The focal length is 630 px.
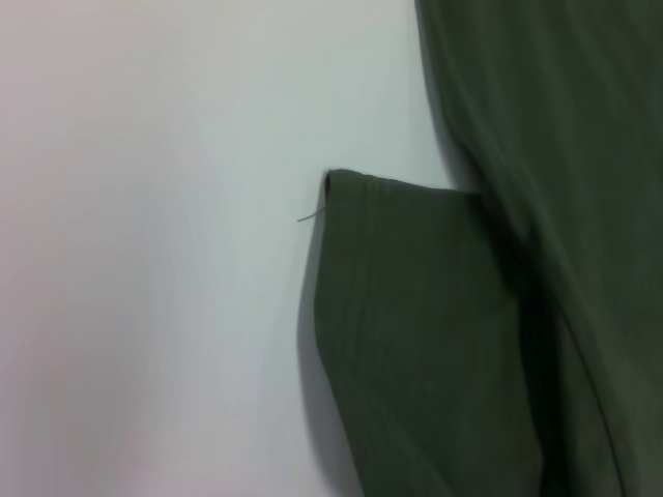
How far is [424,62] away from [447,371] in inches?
5.15

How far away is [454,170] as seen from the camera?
25.1 centimetres

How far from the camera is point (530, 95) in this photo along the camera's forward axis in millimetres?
278

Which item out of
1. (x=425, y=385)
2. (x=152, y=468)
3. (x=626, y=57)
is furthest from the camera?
(x=626, y=57)

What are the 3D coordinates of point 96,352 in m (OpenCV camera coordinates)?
(-0.064, 0.028, 0.178)

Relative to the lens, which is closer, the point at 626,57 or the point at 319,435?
the point at 319,435

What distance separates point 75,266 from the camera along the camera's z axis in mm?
184

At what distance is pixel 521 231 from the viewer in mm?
237

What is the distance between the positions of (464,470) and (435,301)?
0.06 metres

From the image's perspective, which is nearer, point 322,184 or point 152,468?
point 152,468

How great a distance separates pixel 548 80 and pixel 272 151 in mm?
141

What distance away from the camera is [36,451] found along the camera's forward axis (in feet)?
0.54

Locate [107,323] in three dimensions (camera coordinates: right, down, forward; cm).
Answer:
(-6.2, 2.0, 18.2)

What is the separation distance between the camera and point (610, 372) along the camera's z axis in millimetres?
226

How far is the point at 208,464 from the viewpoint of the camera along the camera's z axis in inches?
7.02

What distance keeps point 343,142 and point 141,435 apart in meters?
0.12

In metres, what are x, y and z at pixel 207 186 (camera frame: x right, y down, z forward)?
(-0.039, -0.022, 0.209)

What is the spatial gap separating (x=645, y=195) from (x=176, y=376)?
0.22 meters

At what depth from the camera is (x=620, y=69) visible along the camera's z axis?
31.1cm

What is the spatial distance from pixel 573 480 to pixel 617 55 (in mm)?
211

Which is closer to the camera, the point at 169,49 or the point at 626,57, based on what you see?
the point at 169,49

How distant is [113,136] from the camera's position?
20.3cm

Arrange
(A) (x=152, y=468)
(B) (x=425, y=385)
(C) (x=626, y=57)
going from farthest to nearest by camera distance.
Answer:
1. (C) (x=626, y=57)
2. (B) (x=425, y=385)
3. (A) (x=152, y=468)
